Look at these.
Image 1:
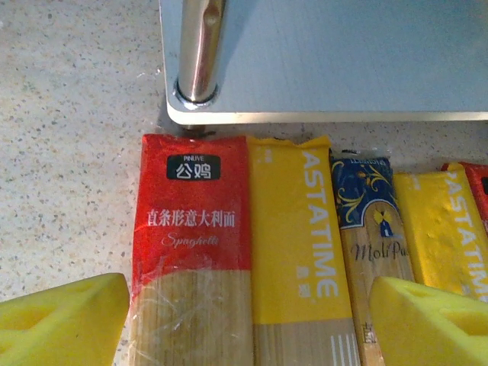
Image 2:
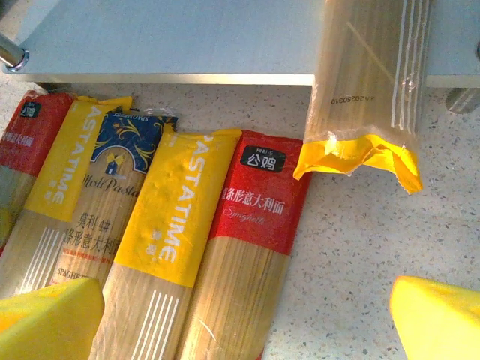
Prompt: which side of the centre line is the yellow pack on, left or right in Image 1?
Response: Right.

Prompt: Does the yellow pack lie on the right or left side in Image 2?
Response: Left.

